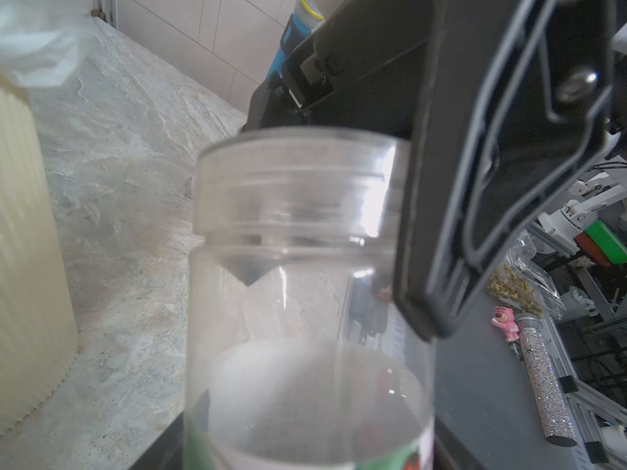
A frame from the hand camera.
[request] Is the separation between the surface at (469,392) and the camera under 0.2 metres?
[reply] Nope.
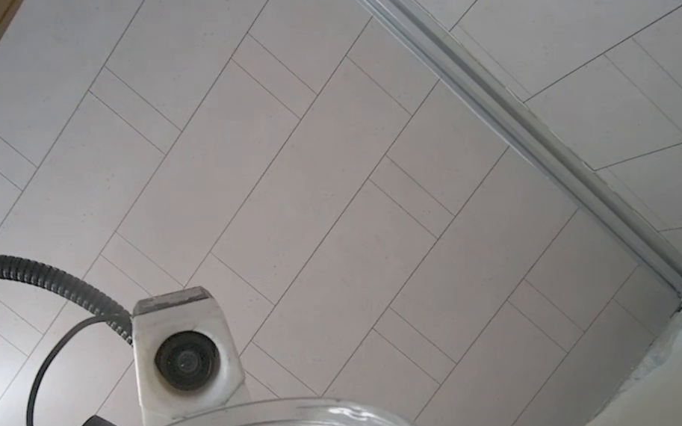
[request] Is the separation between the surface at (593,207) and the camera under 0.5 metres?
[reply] Nope.
